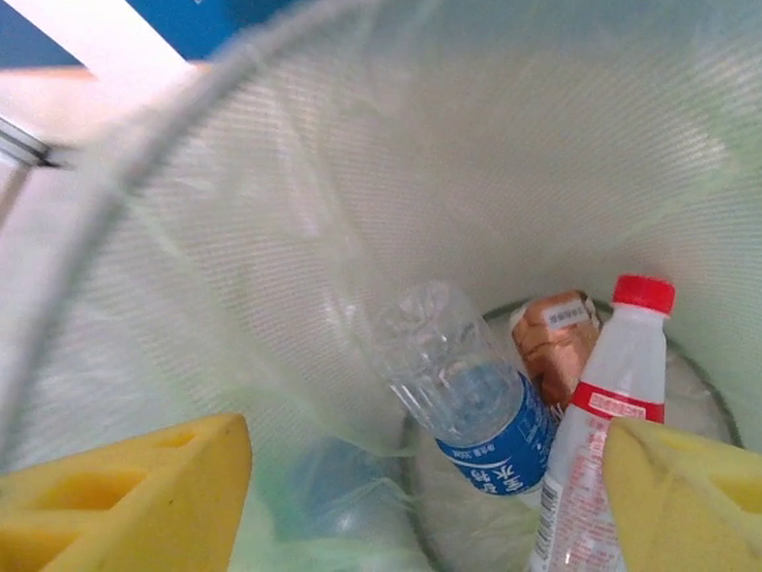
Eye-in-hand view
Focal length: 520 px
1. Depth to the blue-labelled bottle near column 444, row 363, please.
281 millimetres
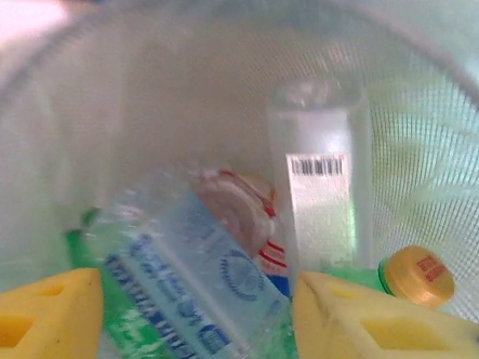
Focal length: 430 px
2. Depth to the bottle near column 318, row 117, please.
245 millimetres
